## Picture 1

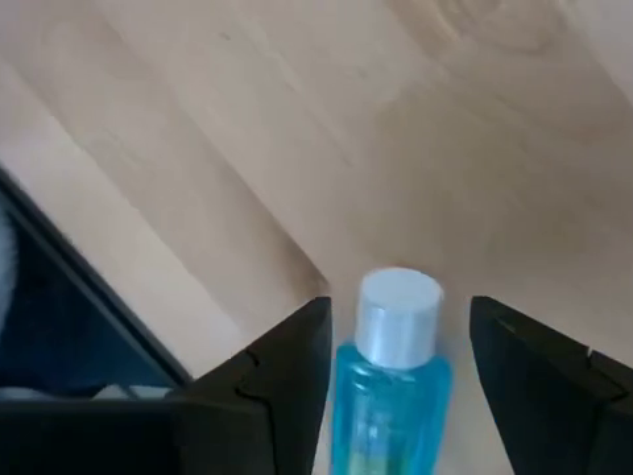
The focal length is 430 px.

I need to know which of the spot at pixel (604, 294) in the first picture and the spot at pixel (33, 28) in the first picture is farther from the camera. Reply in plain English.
Between the spot at pixel (33, 28) in the first picture and the spot at pixel (604, 294) in the first picture, the one that lies farther from the camera is the spot at pixel (33, 28) in the first picture.

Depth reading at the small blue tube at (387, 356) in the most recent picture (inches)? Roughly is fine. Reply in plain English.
Seen from the camera, the small blue tube at (387, 356) in the most recent picture lies at a depth of 4 in.

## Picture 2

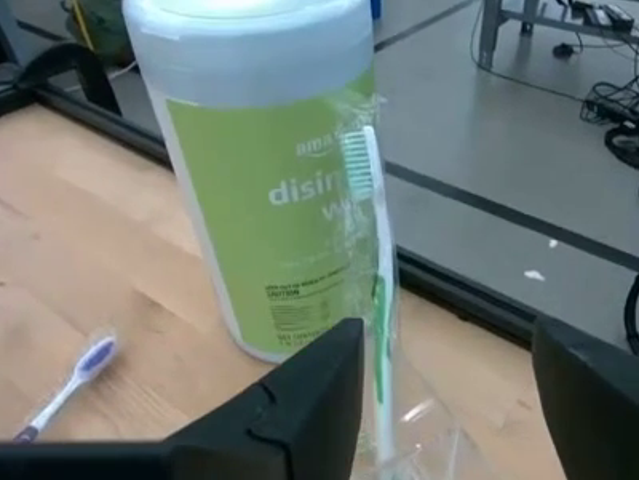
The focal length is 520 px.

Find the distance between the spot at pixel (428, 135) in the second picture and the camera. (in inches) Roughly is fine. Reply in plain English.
The camera depth at the spot at pixel (428, 135) in the second picture is 85 in.

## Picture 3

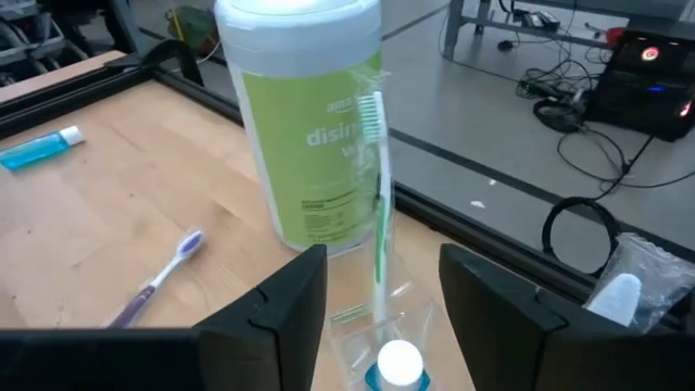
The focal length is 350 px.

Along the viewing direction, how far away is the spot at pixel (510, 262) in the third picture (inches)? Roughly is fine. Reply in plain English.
The photo places the spot at pixel (510, 262) in the third picture at a depth of 12 in.

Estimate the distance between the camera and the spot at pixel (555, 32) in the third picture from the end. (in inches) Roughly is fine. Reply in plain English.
The spot at pixel (555, 32) in the third picture from the end lies at roughly 3 in from the camera.

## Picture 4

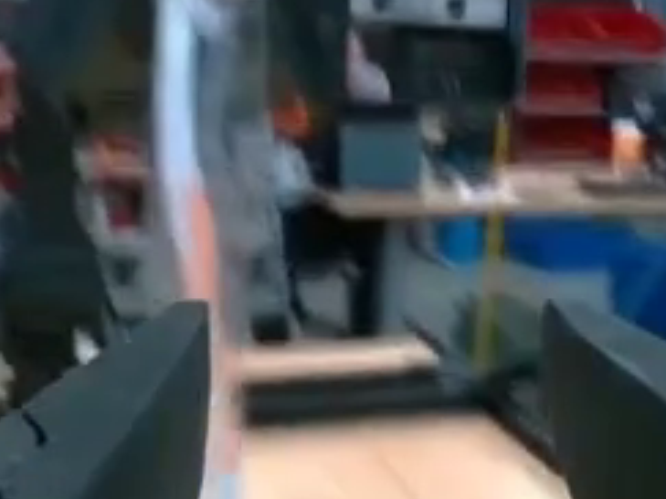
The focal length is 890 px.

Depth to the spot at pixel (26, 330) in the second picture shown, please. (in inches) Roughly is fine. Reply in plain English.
From the look of it, the spot at pixel (26, 330) in the second picture shown is 15 in from the camera.

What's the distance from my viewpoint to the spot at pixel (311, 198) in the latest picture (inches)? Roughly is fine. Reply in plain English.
The distance from the camera to the spot at pixel (311, 198) in the latest picture is 94 in.

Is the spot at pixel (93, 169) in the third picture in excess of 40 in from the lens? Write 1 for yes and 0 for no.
0

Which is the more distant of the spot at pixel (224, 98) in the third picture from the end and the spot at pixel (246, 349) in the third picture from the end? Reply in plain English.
Looking at the spot at pixel (224, 98) in the third picture from the end and the spot at pixel (246, 349) in the third picture from the end, the one further back is the spot at pixel (246, 349) in the third picture from the end.

